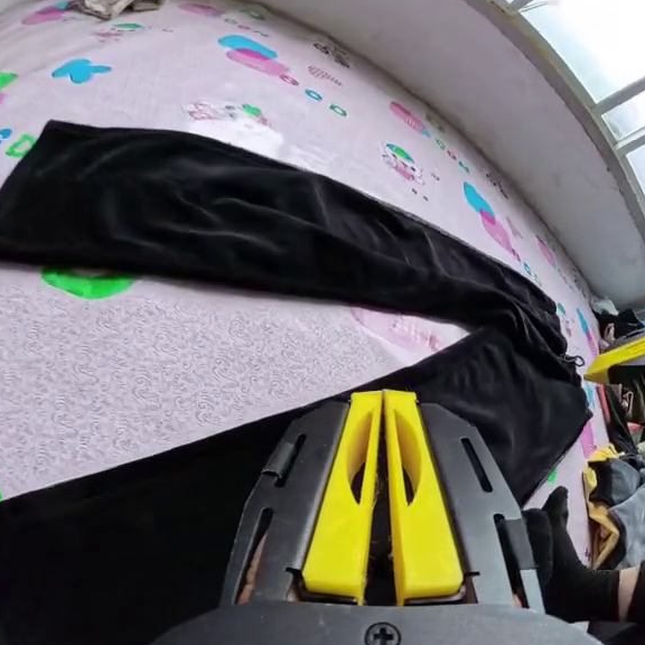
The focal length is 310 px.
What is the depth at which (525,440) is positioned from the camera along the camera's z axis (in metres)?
0.37

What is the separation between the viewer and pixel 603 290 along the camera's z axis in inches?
49.10

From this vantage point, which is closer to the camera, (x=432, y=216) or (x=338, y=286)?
(x=338, y=286)

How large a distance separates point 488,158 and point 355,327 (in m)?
1.13

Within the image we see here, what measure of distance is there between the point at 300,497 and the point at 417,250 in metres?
0.41

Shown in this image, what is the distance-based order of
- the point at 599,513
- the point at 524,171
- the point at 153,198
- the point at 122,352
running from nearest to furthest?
the point at 122,352 → the point at 153,198 → the point at 599,513 → the point at 524,171

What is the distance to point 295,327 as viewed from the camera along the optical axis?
27.9 centimetres

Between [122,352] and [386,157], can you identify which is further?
[386,157]

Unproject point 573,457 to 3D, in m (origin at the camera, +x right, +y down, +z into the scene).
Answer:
(0.522, 0.256, 0.470)

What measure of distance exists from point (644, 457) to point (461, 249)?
1.06 meters

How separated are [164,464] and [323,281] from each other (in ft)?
0.67

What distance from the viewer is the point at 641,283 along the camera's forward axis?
3.612 ft

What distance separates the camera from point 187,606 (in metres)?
0.13

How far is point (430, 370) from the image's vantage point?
326 millimetres

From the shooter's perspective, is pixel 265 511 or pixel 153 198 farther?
pixel 153 198

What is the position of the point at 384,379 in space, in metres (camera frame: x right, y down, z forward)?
(0.060, 0.053, 0.295)

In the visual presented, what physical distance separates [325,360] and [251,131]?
0.33m

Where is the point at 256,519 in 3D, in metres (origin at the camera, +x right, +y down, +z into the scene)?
(-0.018, 0.048, 0.068)

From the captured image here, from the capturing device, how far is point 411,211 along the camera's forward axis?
50.0cm

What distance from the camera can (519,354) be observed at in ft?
1.48

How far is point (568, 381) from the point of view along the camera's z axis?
1.697 feet

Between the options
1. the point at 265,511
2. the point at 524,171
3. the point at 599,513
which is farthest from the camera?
the point at 524,171

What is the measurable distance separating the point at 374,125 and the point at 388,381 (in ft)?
1.87
